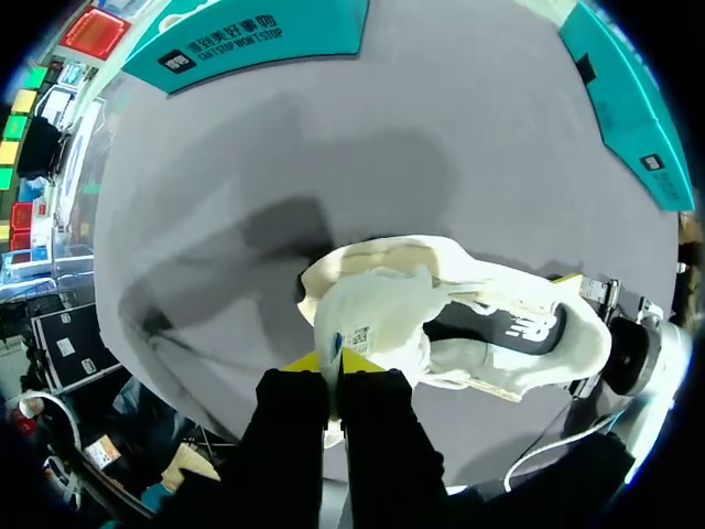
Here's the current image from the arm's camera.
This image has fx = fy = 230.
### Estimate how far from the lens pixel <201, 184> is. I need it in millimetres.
254 millimetres.

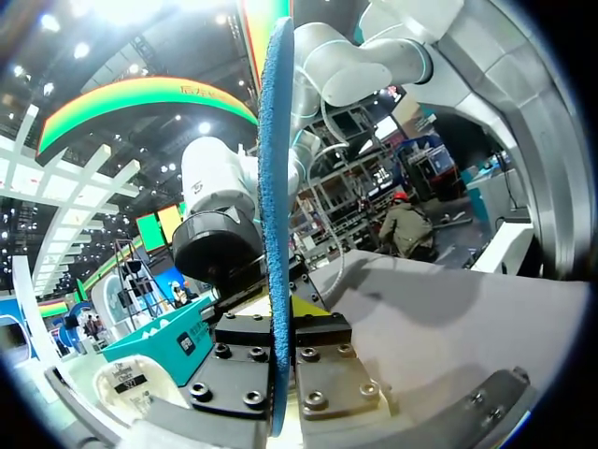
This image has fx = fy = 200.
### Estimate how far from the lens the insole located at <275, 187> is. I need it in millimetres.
63 millimetres.

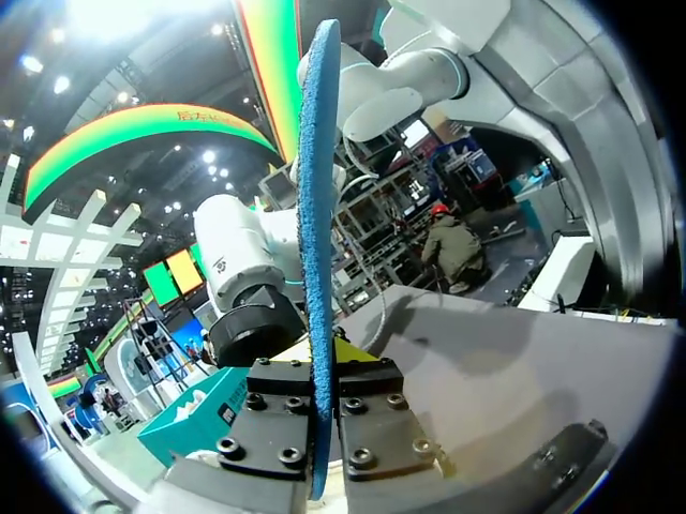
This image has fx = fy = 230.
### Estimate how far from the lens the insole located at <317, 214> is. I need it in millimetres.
63 millimetres.

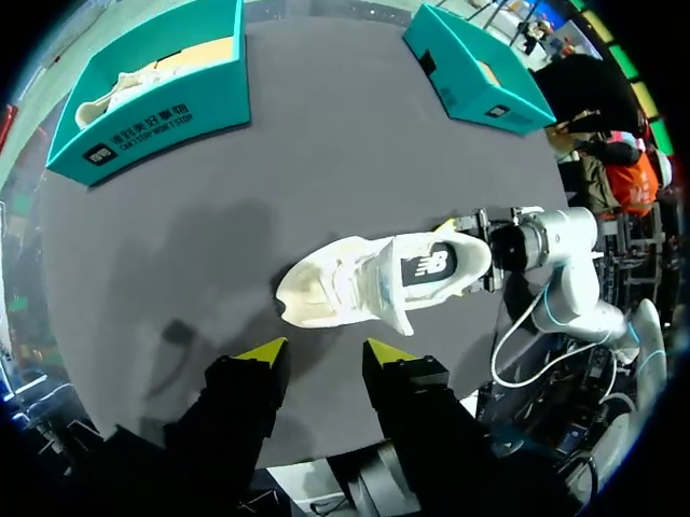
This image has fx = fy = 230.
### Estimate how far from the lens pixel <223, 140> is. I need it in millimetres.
293 millimetres.

